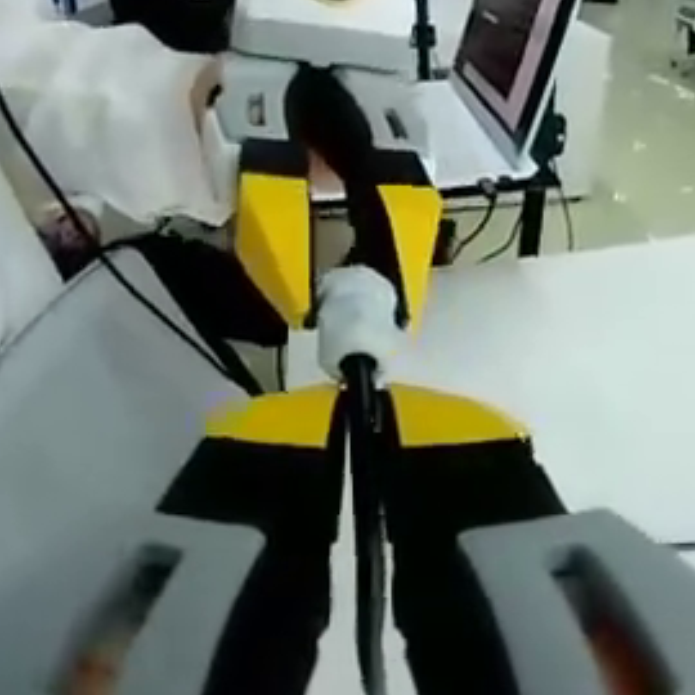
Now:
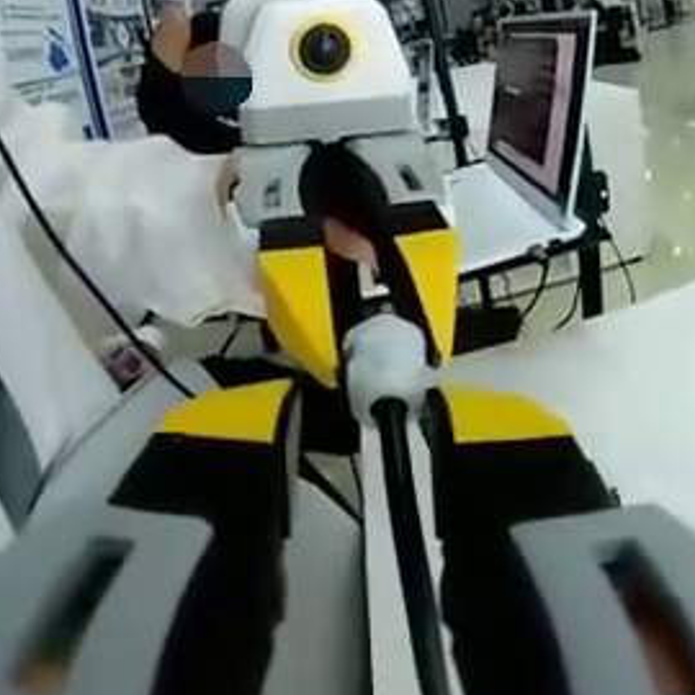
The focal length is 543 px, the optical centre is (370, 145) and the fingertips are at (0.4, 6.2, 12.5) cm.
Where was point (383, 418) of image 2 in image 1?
[352, 373]
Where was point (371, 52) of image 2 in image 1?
out of view
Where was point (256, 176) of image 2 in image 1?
[239, 86]
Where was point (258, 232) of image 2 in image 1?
[239, 150]
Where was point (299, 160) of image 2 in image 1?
[285, 79]
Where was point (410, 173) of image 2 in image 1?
[396, 118]
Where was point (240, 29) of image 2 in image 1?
out of view
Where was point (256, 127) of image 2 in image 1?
[247, 36]
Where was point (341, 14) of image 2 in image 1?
out of view
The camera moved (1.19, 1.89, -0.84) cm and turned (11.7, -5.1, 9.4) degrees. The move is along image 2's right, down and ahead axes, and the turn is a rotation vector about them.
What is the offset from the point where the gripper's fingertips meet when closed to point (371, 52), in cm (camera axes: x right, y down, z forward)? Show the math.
Match in image 1: out of view, so can't triangulate
Estimated depth ≈ 23.3 cm
Right of the camera = (x − centre x) × depth / focal length = (371 − 370) × 23.3 / 543 = 0.0 cm
Down from the camera = (y − centre y) × depth / focal length = (52 − 145) × 23.3 / 543 = -4.0 cm
From the fingertips = (right, down, depth) − fingertips = (0.0, -4.0, 23.3) − (0.4, 6.2, 12.5) = (-0.4, -10.2, 10.8) cm
Would closing now pinch that exact spot? no
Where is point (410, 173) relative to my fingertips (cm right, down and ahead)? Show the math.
Match in image 1: (396, 118)
Lens distortion: small
Corrected for the turn = (396, 118) rotated by (-11.7, 5.1, -9.4) degrees = (450, 221)
Parallax in y = 221 − 173 = 48 px
Pixels from centre = 221 − 145 = 76 px
Depth = (focal length × move down − pixels from centre × move ahead) / parallax = (543 × 1.89 − 76 × (-0.84)) / 48 = (1026.27 − (-63.84)) / 48 = 1090.11 / 48 = 22.7 cm
Right of the camera = (x − centre x) × depth / focal length = (410 − 370) × 22.7 / 543 = 1.7 cm
Down from the camera = (y − centre y) × depth / focal length = (173 − 145) × 22.7 / 543 = 1.2 cm
From the fingertips = (right, down, depth) − fingertips = (1.7, 1.2, 22.7) − (0.4, 6.2, 12.5) = (1.3, -5.0, 10.2) cm
Would closing now pinch that exact spot? no
